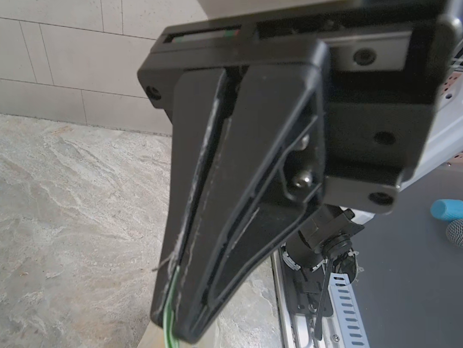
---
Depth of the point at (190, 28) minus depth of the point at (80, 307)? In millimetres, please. -253 millimetres.
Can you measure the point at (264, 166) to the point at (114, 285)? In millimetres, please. Somewhere around 402 millimetres.
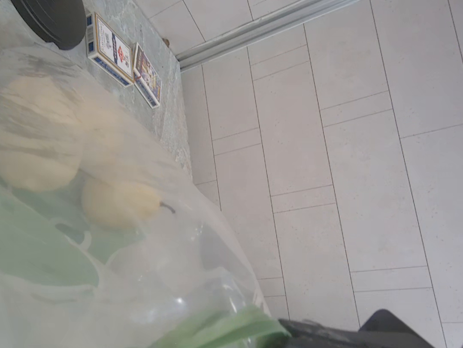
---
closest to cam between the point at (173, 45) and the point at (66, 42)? The point at (66, 42).
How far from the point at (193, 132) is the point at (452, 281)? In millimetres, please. Best guess: 592 millimetres.
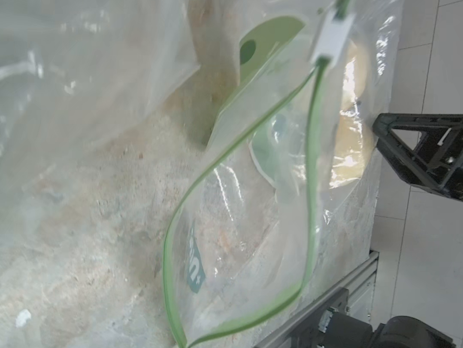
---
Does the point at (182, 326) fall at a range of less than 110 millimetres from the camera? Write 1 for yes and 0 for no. 0
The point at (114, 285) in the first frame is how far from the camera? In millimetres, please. About 406 millimetres from the camera.
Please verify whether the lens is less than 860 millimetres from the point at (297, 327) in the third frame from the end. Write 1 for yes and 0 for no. 1
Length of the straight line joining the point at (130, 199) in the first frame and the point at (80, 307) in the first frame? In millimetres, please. Roughly 195 millimetres.
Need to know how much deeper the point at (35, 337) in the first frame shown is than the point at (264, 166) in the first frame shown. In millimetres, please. The point at (35, 337) in the first frame shown is farther by 241 millimetres.
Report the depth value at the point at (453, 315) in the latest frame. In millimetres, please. It's roughly 655 millimetres from the lens.
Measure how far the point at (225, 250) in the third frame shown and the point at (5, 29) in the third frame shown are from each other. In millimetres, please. 229 millimetres or so.
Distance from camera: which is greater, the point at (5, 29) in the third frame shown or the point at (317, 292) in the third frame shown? That's the point at (317, 292) in the third frame shown.
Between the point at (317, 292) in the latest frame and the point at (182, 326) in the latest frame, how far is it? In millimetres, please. Just about 294 millimetres.
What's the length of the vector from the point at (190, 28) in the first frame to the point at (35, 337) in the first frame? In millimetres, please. Looks like 417 millimetres.
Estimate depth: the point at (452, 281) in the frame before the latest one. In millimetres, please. It's about 579 millimetres away.
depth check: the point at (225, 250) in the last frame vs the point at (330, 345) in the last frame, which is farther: The point at (330, 345) in the last frame is further away.
